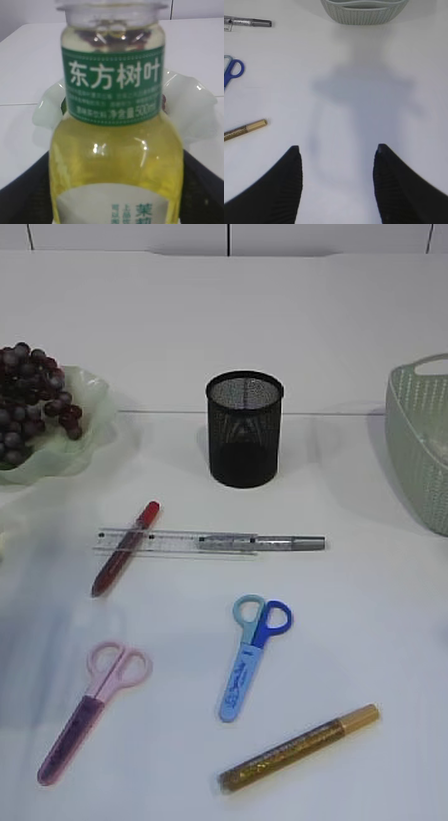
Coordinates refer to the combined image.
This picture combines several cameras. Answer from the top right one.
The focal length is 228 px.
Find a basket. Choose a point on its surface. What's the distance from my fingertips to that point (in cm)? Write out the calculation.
Where the fingertips would meet: at (336, 151), depth: about 12.1 cm
Basket: at (363, 11), depth: about 35.2 cm
Forward = object depth - fingertip depth = 35.2 - 12.1 = 23.1 cm
Right of the fingertips: about 3.9 cm
Down from the fingertips: about -16.5 cm
Total distance = sqrt(forward^2 + right^2 + down^2) = sqrt(23.1^2 + 3.9^2 + (-16.5)^2) = 28.7 cm
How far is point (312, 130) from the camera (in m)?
0.402
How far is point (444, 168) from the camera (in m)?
0.382
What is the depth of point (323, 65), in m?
0.418
